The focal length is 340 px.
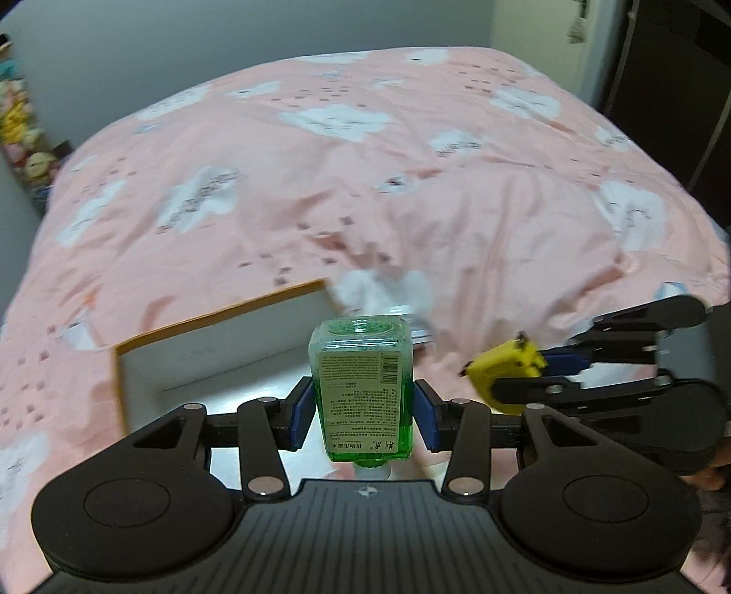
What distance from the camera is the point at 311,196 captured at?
48.8cm

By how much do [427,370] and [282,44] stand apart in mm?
1932

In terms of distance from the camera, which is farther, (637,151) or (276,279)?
(637,151)

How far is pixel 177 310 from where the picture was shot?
0.372 metres

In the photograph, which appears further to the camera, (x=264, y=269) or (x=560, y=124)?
(x=560, y=124)

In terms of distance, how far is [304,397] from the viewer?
12.5cm

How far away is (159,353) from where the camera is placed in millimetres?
274

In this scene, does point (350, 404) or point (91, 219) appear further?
point (91, 219)

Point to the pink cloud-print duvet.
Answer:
(411, 183)

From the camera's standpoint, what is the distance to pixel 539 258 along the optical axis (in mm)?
338

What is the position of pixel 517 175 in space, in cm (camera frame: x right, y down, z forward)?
(19.4, -16.8, 38.8)

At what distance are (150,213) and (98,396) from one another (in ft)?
1.106

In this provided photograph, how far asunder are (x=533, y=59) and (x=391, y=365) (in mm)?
2534

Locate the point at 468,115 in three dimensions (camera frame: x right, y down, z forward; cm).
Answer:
(24.1, -44.7, 69.2)

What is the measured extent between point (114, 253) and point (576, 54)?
7.927 ft

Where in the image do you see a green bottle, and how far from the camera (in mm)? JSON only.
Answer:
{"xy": [362, 386], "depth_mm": 139}

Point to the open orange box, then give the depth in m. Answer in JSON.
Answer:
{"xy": [219, 315], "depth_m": 0.278}

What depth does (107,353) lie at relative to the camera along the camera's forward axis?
321mm

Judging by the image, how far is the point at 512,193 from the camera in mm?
379

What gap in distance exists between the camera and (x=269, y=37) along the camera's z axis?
1.375m
